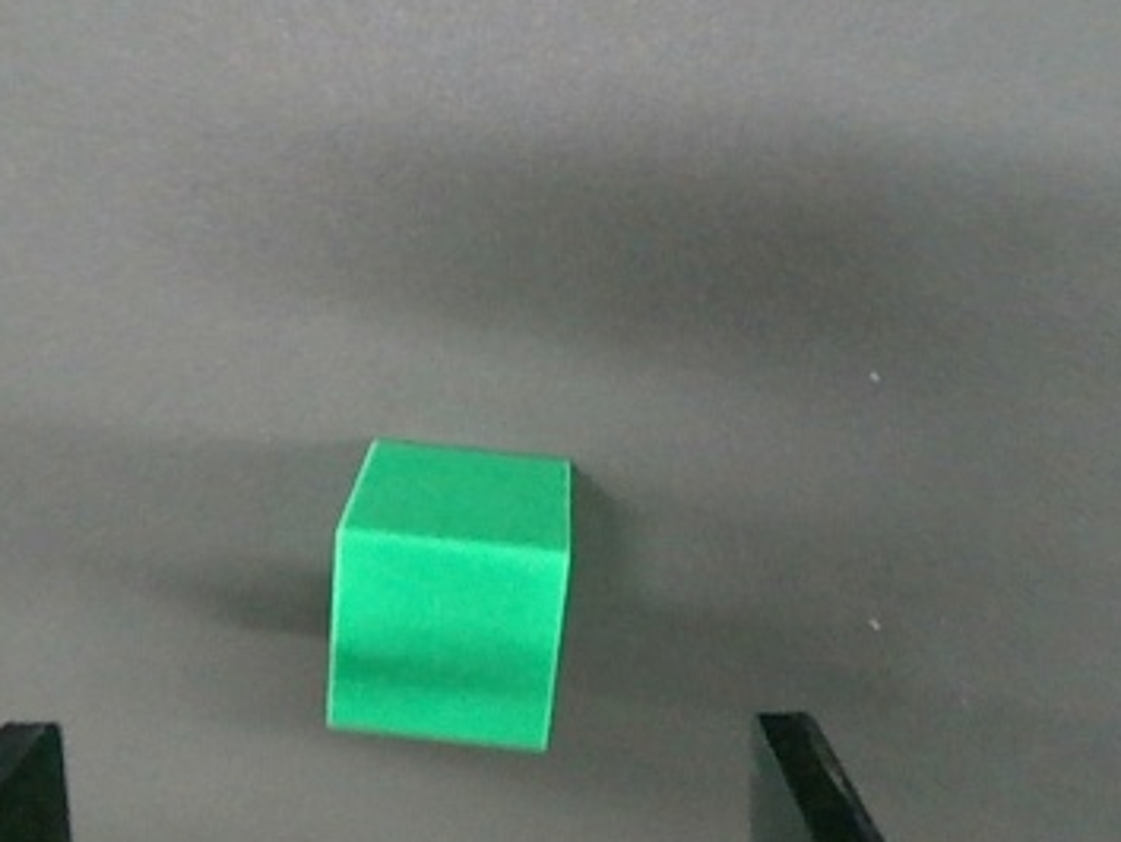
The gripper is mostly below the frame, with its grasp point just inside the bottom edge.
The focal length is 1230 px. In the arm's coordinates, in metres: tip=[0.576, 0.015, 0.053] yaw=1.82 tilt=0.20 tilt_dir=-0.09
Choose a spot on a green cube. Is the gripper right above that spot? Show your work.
Green cube: at (457, 539)
Spot straight below the gripper: (434, 702)
Error right in the image ≈ 0.004 m
Error up in the image ≈ 0.028 m
Image right, in the arm's axes = (cos(yaw), sin(yaw)) = (cos(1.82), sin(1.82)) = (-0.247, 0.969)
Image up, in the arm's axes = (-sin(yaw), cos(yaw)) = (-0.969, -0.247)
Move = error right · image right + error up · image up = 0.004 · (-0.247, 0.969) + 0.028 · (-0.969, -0.247) = (-0.028, -0.003) m
Goal = tip + move = (0.576, 0.015) + (-0.028, -0.003) = (0.548, 0.012) m
Distance to move = √((-0.028)² + (-0.003)²) = 0.028 m
Lined up (within 0.02 m)? 0.028 ≥ 0.02, so no
